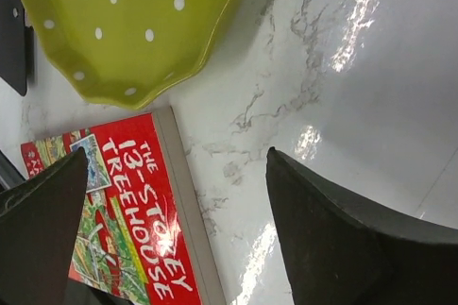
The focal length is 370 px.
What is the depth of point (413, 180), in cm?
14.0
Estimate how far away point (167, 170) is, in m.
0.212
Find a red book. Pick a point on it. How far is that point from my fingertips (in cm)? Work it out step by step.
Where the fingertips would meet: pixel (176, 159), depth ≈ 14.9 cm
Red book: pixel (142, 248), depth ≈ 24.3 cm
Forward = object depth - fingertip depth = 24.3 - 14.9 = 9.4 cm
Right of the fingertips ≈ -2.4 cm
Down from the fingertips ≈ 7.2 cm
Total distance = √(forward² + right² + down²) = √(9.4² + (-2.4)² + 7.2²) = 12.1 cm
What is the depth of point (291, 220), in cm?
11.8
